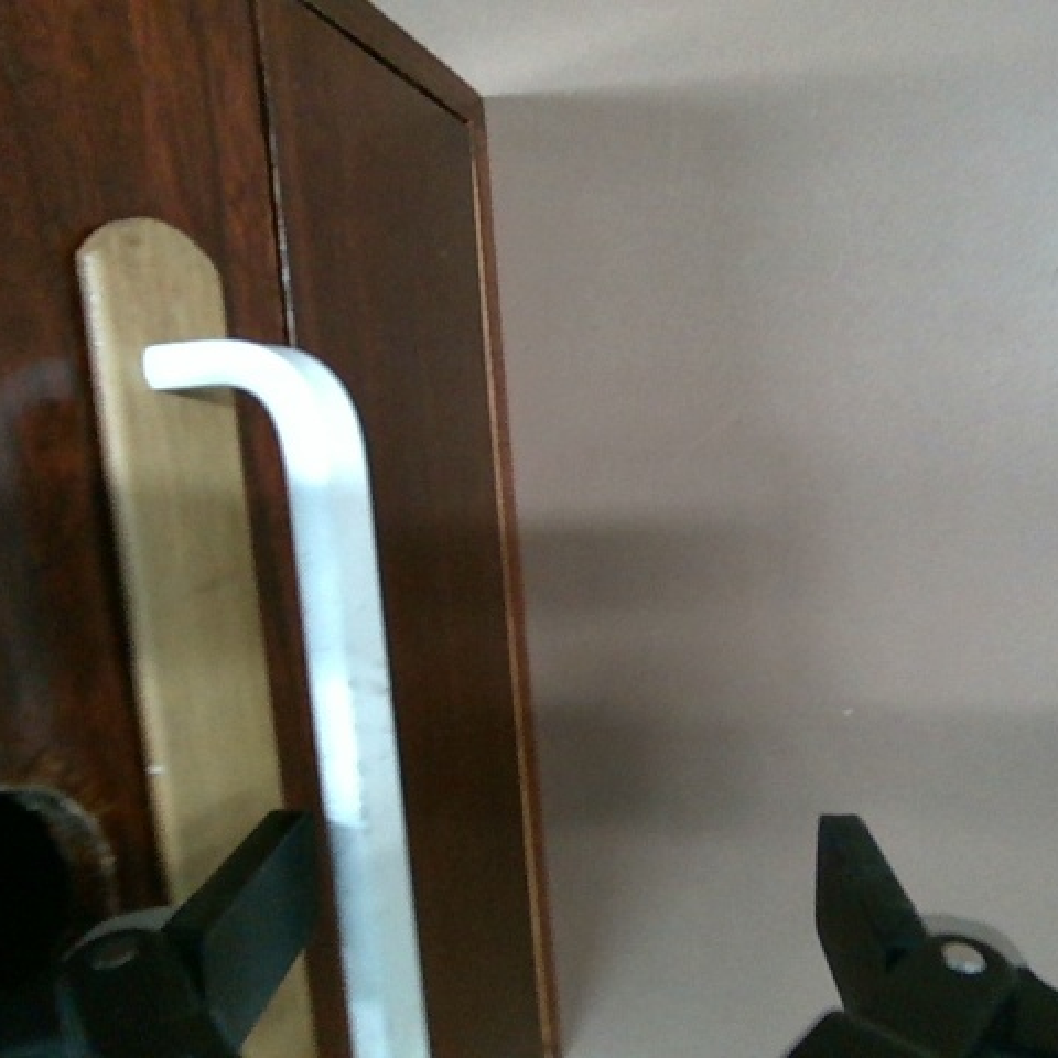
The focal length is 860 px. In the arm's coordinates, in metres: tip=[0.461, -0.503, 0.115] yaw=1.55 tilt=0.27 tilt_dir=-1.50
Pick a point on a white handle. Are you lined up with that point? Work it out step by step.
White handle: pixel (311, 408)
Going straight down, the gripper lands at: (691, 681)
Offset right in the image ≈ -0.027 m
Offset up in the image ≈ 0.086 m
Image right, in the arm's axes = (cos(yaw), sin(yaw)) = (cos(1.55), sin(1.55)) = (0.021, 1.000)
Image up, in the arm's axes = (-sin(yaw), cos(yaw)) = (-1.000, 0.021)
Move = offset right · image right + offset up · image up = -0.027 · (0.021, 1.000) + 0.086 · (-1.000, 0.021) = (-0.087, -0.025) m
Target = tip + move = (0.461, -0.503) + (-0.087, -0.025) = (0.374, -0.528) m
Length of the move = √((-0.087)² + (-0.025)²) = 0.091 m
Lined up (within 0.02 m)? 0.091 ≥ 0.02, so no
